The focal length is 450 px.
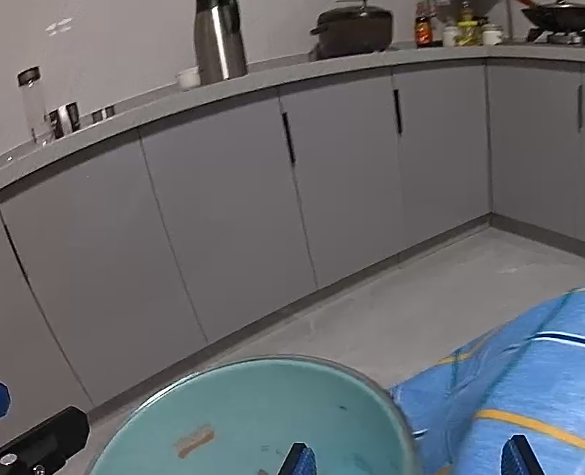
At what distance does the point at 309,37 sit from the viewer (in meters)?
1.816

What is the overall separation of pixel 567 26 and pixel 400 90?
73.3 cm

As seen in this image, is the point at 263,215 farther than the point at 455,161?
No

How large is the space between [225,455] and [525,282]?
1329mm

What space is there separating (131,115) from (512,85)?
1.265 m

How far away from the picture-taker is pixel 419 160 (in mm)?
1519

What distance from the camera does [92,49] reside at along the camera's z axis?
143.6 centimetres

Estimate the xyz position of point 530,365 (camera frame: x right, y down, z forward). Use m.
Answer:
(0.139, 0.073, 0.232)

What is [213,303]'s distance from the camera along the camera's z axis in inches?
51.13

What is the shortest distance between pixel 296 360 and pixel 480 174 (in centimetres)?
159.2

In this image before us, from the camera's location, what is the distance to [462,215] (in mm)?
1701

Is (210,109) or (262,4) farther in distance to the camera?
(262,4)

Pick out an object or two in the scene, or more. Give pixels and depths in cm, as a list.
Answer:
- bin [234, 428]: 34.3 cm

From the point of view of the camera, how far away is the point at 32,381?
3.479 ft

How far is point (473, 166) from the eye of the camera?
5.419 ft

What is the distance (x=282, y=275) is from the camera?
1.390m

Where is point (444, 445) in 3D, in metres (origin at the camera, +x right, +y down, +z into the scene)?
(0.099, 0.139, 0.268)

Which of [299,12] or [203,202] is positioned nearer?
[203,202]
